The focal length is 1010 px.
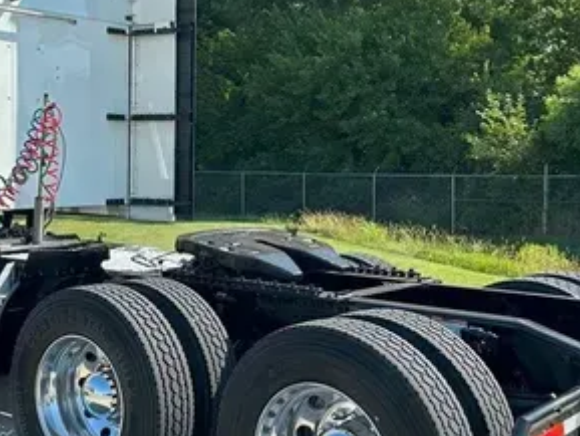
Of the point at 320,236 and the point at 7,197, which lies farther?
the point at 320,236

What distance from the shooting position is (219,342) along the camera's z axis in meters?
5.01

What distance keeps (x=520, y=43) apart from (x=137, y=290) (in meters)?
30.3

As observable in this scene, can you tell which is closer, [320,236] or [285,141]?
[320,236]

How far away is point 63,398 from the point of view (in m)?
5.25

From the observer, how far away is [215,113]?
36.5 metres

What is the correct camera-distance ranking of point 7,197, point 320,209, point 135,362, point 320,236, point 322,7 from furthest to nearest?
point 322,7 > point 320,209 > point 320,236 > point 7,197 > point 135,362

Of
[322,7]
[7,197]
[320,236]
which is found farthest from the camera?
[322,7]

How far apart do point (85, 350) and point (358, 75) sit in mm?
27508

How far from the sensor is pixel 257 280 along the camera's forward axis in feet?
17.8

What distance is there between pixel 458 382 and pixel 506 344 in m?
0.89

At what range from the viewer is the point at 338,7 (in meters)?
36.7

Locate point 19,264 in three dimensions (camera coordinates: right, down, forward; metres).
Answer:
(-1.69, 0.29, 6.17)

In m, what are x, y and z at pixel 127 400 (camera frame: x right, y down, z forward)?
(-0.77, 0.87, 4.75)

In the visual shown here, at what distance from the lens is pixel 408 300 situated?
555 centimetres

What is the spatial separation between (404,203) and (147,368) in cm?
2378

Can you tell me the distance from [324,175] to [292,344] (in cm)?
2611

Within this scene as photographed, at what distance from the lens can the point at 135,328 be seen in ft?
15.7

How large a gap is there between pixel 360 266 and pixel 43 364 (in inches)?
82.5

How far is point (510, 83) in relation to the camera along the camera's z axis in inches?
1238

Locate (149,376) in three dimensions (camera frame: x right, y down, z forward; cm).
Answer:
(-65, 74, 467)

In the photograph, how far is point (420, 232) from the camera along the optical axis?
2451cm
